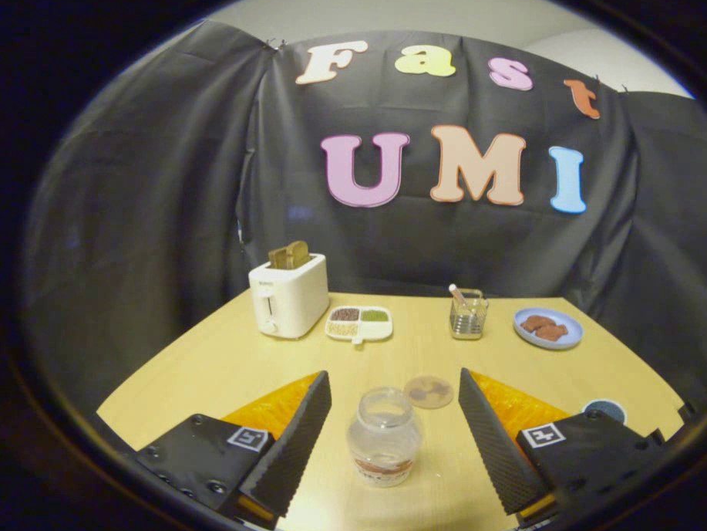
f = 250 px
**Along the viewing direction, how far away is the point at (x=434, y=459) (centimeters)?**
22.1 cm

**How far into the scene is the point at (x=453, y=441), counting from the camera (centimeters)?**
24.6 cm

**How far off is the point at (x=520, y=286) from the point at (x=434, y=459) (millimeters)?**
788 mm

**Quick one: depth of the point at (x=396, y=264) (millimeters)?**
836 mm

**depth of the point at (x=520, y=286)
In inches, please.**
30.6 in

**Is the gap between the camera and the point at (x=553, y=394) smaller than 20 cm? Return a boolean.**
false

